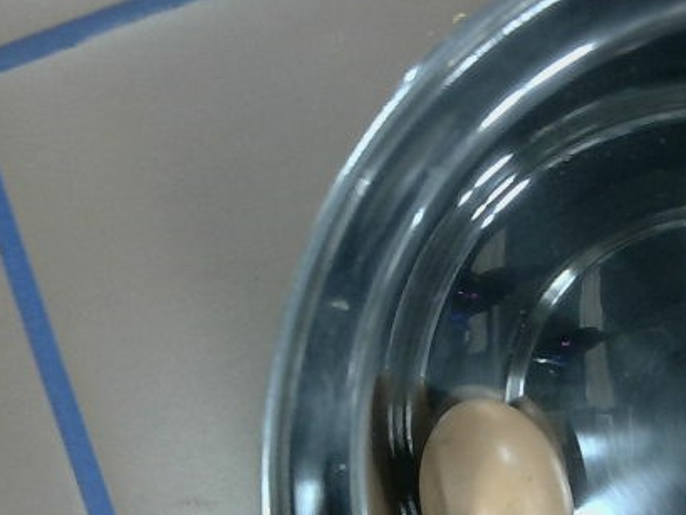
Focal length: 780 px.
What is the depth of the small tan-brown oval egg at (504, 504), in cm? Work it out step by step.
Real size: about 4.3 cm
Edge pixels: (421, 504), (571, 504)
Size in pixels = 571 - 421 = 150 px
Distance from the camera = focal length * real size / size in pixels = 780 * 4.3 / 150 = 22.4 cm
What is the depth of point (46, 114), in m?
0.296
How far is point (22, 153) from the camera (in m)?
0.296
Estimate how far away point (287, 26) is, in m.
0.294
